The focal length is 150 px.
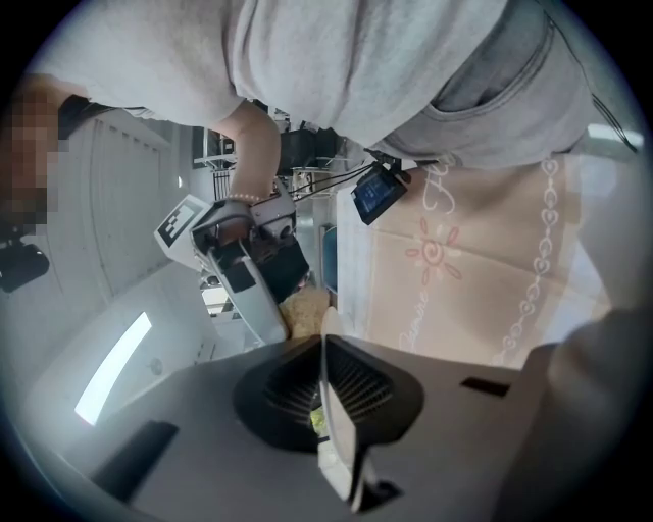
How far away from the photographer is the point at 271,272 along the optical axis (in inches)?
7.00

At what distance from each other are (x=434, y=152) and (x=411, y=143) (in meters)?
0.031

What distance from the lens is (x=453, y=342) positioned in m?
0.174

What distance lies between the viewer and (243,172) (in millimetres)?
184

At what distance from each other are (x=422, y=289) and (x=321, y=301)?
0.190 m

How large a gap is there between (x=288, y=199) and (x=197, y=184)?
5621 mm

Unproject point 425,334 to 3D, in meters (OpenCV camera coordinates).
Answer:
(0.179, 0.135, 0.227)

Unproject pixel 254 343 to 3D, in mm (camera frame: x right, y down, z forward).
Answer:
(-1191, 1442, 2316)

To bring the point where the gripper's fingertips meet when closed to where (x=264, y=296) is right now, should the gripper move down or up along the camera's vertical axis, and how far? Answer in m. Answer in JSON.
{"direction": "up", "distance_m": 0.023}

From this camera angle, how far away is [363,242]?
0.388 meters

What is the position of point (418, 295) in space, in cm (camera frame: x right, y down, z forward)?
(16.3, 6.3, 23.9)

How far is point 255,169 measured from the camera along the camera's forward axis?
187mm

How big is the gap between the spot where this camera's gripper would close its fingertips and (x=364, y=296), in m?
0.347

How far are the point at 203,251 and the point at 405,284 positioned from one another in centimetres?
30.8

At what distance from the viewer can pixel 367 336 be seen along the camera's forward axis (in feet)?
1.490

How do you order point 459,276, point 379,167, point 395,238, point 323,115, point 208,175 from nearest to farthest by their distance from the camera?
point 323,115, point 459,276, point 379,167, point 395,238, point 208,175

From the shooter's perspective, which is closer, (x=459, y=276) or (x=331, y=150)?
(x=459, y=276)

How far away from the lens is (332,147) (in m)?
1.442

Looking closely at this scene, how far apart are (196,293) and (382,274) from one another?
11.827 ft

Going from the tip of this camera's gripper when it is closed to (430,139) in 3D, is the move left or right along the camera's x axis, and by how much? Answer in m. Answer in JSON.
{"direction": "right", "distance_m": 0.078}

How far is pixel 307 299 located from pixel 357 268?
1.081ft

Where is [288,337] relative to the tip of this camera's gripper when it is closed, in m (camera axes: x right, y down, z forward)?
(-0.039, 0.014, 0.011)

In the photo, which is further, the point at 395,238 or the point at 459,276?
the point at 395,238

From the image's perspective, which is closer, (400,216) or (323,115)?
(323,115)

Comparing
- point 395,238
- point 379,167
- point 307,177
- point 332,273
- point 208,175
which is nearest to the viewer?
point 379,167

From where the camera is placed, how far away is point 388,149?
0.122m

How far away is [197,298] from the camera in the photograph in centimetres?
258.8
